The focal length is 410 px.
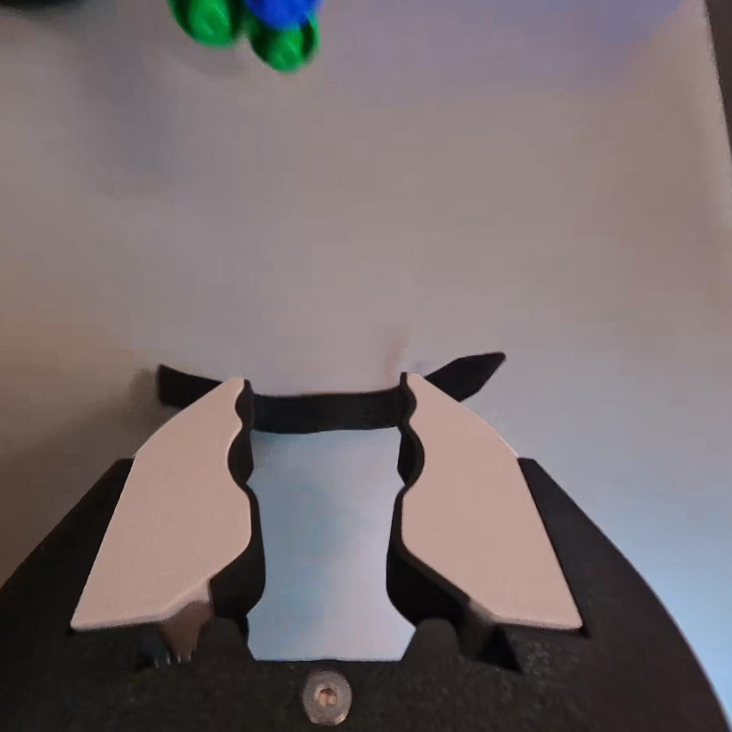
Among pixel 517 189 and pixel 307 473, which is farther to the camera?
pixel 517 189

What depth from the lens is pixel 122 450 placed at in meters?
0.153

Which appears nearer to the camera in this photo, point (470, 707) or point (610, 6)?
point (470, 707)

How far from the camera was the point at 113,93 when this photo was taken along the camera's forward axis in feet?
0.634

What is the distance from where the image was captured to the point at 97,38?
19.8cm

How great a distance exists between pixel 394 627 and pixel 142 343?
6.36 inches

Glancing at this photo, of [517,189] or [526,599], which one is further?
[517,189]

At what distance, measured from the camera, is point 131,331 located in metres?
0.167

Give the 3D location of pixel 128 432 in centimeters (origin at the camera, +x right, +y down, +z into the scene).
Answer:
(-9.7, 2.7, 15.6)

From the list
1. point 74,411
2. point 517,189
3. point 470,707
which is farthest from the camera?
point 517,189

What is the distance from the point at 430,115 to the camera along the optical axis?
250mm

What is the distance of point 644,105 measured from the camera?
311 mm

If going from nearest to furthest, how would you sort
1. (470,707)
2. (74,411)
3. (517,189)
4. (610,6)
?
(470,707) → (74,411) → (517,189) → (610,6)

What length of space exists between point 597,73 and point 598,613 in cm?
34.6

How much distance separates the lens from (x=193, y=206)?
0.191 meters

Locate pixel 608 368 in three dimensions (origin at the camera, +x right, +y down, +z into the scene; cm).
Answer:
(13.1, 0.4, 24.3)

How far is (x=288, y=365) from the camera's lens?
185 mm

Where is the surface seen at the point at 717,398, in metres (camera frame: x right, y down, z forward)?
(0.202, 0.022, 0.262)

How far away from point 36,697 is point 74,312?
0.155 meters

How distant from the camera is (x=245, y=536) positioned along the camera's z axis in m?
0.069

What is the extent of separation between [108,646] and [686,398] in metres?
0.298

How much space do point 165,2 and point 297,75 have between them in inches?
2.77

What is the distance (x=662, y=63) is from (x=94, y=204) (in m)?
0.376
